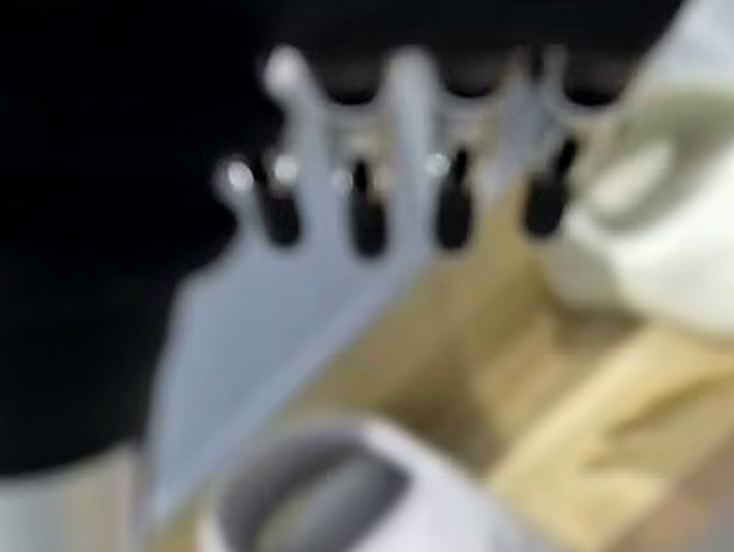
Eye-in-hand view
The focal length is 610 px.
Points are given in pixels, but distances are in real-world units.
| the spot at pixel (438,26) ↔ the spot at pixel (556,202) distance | 7.4 cm |
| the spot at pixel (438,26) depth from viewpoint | 7.6 cm |
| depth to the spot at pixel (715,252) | 19.0 cm |
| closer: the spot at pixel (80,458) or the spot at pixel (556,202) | the spot at pixel (80,458) |
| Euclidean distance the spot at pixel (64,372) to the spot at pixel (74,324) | 0.8 cm |
